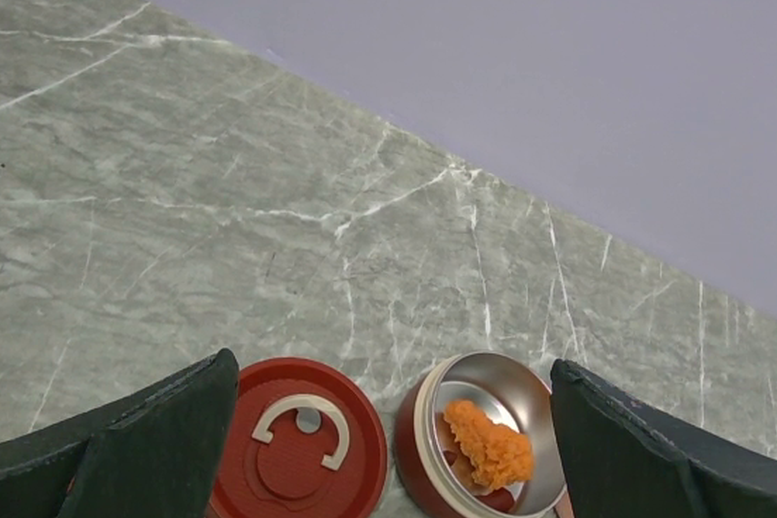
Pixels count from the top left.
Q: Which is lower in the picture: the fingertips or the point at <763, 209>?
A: the fingertips
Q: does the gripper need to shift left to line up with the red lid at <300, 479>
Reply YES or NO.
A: YES
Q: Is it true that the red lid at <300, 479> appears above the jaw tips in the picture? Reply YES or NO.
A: NO
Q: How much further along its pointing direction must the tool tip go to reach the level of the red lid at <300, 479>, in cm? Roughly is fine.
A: 4 centimeters
